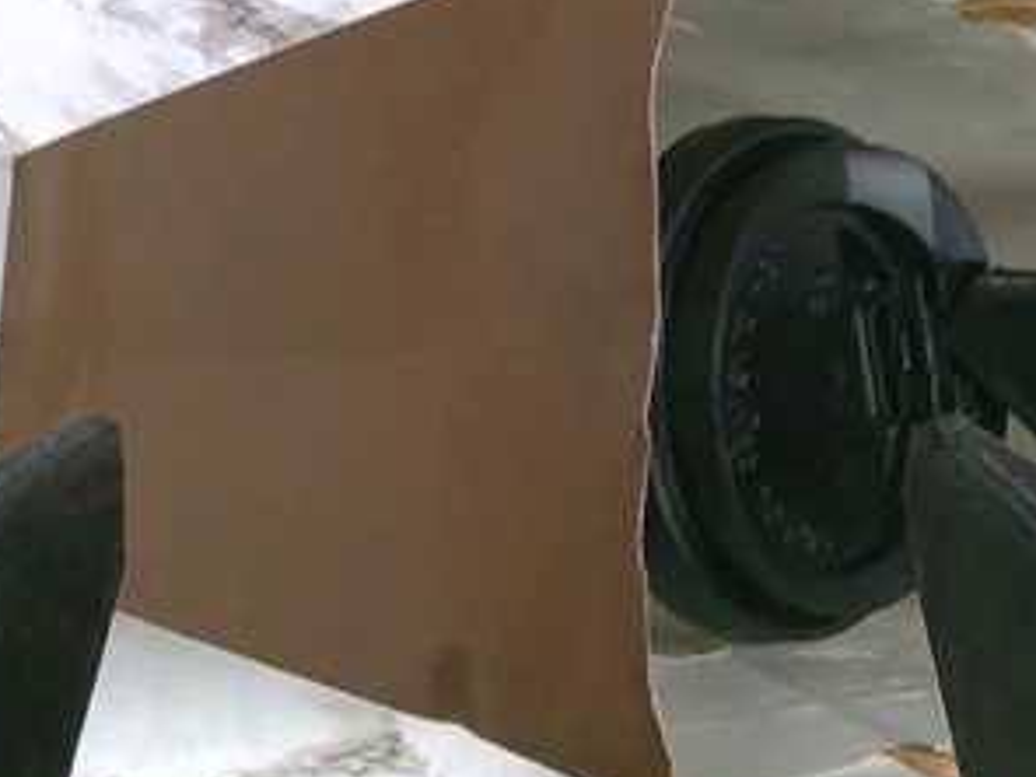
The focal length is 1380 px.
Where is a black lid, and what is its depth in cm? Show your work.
Position in the image: (817, 246)
Endpoints: (813, 635), (836, 132)
Apparent span = sqrt((836 - 813)**2 + (635 - 132)**2) = 504 px
Actual span ~ 8.2 cm
Depth = focal length * actual span / apparent span = 1380 * 8.2 / 504 = 22.5 cm
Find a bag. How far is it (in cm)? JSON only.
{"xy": [348, 278], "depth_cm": 21.6}
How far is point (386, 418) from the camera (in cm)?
20.2
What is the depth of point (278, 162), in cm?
23.9
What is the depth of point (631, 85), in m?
0.167
